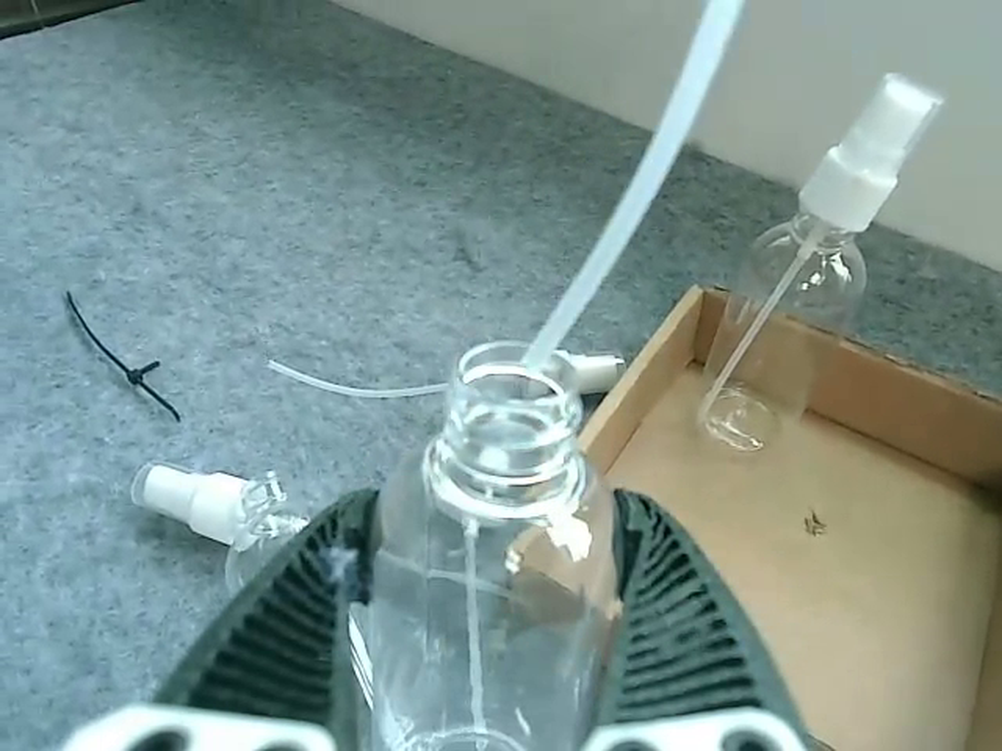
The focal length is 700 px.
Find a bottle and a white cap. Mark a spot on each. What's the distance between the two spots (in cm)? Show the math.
Bottle: pixel (802, 274), depth ≈ 23.6 cm
White cap: pixel (854, 179), depth ≈ 20.9 cm
Offset across the image ≈ 2.5 cm
Depth offset = 23.6 - 20.9 = 2.7 cm
Straight-line distance = √(offset across the image² + depth offset²) = √(2.5² + 2.7²) = 3.7 cm
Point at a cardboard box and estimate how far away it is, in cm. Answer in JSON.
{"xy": [874, 610], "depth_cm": 24.8}
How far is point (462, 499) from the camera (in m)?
0.11
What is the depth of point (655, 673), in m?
0.09
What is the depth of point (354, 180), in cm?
42.0
